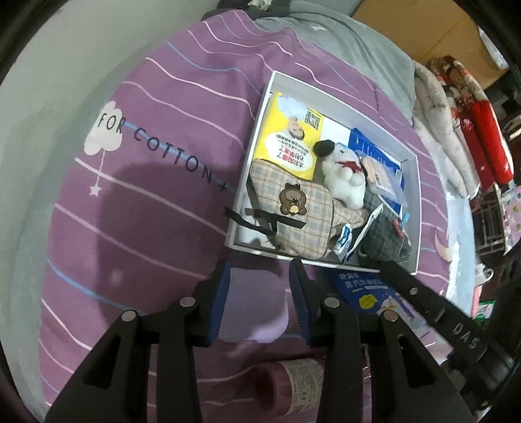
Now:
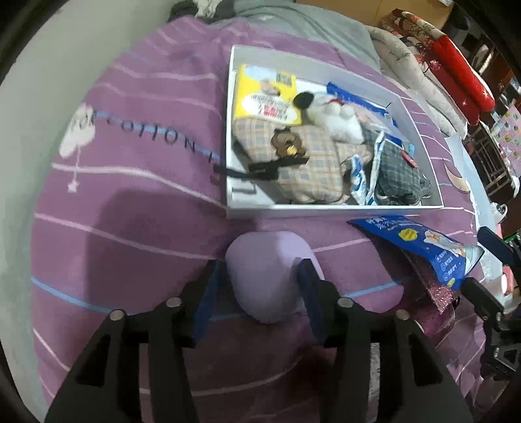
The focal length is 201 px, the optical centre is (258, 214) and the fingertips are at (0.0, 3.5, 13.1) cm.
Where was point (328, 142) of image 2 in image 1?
[328, 207]
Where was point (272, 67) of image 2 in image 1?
[305, 103]
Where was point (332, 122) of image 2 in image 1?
[340, 186]
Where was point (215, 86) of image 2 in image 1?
[245, 111]
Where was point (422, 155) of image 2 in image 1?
[414, 224]
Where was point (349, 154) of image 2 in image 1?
[343, 220]
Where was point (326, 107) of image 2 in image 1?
[340, 168]
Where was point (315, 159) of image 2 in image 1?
[311, 221]
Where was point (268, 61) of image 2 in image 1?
[303, 96]
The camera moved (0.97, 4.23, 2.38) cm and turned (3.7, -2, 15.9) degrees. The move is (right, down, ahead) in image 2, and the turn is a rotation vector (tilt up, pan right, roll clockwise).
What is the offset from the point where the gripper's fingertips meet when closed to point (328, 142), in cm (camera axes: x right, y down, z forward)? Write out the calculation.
Match in image 1: (328, 207)
Lens distortion: small
With the camera's turn undone = (328, 207) rotated by (-3.7, 2, -15.9) degrees = (333, 200)
Parallax in y = 200 - 142 = 58 px
Pixels from centre = 200 - 214 = -14 px
Depth = (focal length * move down - pixels from centre * move ahead) / parallax = (201 * 4.23 - (-14) * 2.38) / 58 = (850.23 - (-33.32)) / 58 = 883.55 / 58 = 15.2 cm
Right of the camera ~ 5.9 cm
Down from the camera ~ -6.0 cm
From the fingertips = (right, down, depth) - fingertips = (5.9, -6.0, 15.2) - (0.0, 3.5, 13.1) = (5.9, -9.5, 2.1) cm
Between the fingers? no
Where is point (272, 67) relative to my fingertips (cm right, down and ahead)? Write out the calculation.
Match in image 1: (305, 103)
Lens distortion: too large to triangulate
Depth by eye ~ 20.0 cm
Right of the camera ~ 1.8 cm
Down from the camera ~ -18.2 cm
From the fingertips = (right, down, depth) - fingertips = (1.8, -18.2, 20.0) - (0.0, 3.5, 13.1) = (1.8, -21.7, 6.9) cm
Between the fingers? no
